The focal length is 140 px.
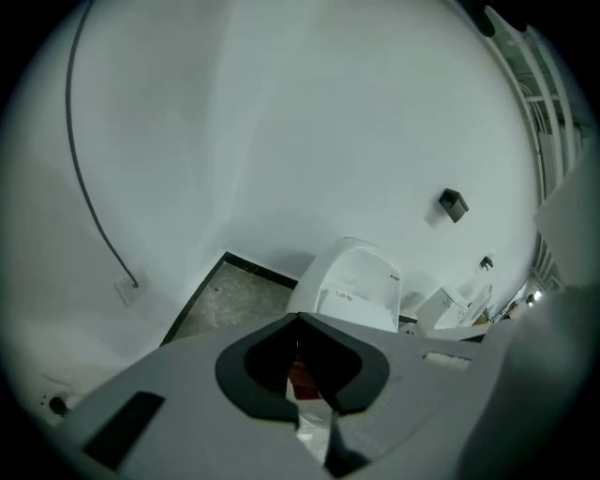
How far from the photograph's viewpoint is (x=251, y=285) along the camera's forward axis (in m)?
0.87

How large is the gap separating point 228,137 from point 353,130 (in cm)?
53.9

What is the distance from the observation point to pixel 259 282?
3.016 feet

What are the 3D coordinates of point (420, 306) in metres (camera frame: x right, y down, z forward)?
(1.243, 0.668, 1.117)

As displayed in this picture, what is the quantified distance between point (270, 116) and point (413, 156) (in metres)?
0.74

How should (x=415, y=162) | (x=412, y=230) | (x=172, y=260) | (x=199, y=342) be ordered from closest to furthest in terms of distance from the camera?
(x=199, y=342)
(x=172, y=260)
(x=415, y=162)
(x=412, y=230)

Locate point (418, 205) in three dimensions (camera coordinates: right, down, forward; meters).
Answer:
(0.702, -0.211, 0.677)

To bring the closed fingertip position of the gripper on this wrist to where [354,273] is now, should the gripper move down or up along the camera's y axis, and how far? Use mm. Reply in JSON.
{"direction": "down", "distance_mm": 69}

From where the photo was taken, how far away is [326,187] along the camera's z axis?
26.41 inches

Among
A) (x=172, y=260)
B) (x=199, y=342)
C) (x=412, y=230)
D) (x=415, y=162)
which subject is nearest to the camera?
(x=199, y=342)

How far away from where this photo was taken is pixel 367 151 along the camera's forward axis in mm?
574

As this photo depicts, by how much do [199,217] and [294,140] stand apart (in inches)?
20.97

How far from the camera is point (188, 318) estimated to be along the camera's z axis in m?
0.52

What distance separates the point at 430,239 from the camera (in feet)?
2.54

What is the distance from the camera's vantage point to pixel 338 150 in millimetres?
583

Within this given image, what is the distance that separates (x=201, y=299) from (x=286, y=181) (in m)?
0.76

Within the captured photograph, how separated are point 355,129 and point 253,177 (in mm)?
546

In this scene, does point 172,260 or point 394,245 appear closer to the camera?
point 172,260

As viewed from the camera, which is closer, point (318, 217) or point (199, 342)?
point (199, 342)

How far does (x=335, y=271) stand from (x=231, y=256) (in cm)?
71.7

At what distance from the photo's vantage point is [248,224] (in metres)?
0.78

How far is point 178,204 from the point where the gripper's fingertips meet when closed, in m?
0.44

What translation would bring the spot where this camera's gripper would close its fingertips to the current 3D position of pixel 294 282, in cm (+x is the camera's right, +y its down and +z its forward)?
(-4.2, 23.9, 86.4)

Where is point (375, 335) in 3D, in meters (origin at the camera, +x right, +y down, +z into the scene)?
(0.044, 0.055, 0.068)

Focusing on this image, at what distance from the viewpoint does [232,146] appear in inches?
17.75

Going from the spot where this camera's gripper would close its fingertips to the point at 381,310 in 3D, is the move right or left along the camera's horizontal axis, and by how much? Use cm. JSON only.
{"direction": "right", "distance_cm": 31.2}

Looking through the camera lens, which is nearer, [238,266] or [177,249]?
[177,249]
